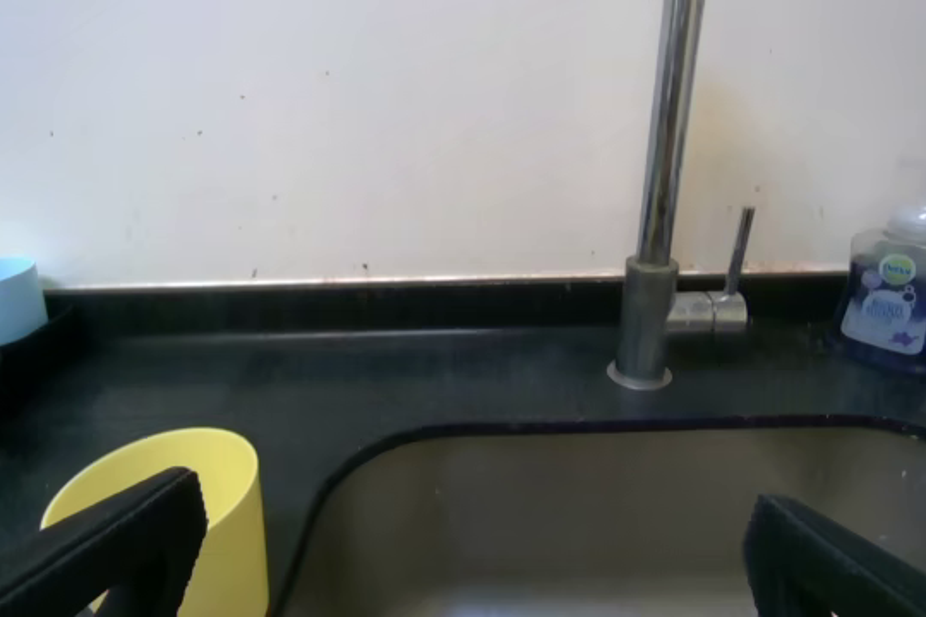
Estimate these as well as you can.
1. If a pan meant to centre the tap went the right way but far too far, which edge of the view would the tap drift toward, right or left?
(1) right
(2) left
(2) left
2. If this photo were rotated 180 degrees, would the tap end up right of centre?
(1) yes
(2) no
(2) no
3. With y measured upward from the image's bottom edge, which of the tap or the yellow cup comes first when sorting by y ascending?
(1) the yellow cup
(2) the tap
(1) the yellow cup
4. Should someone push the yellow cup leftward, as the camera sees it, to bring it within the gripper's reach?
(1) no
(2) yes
(1) no
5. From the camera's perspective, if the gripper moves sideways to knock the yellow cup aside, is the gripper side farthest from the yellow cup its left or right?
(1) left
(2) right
(2) right
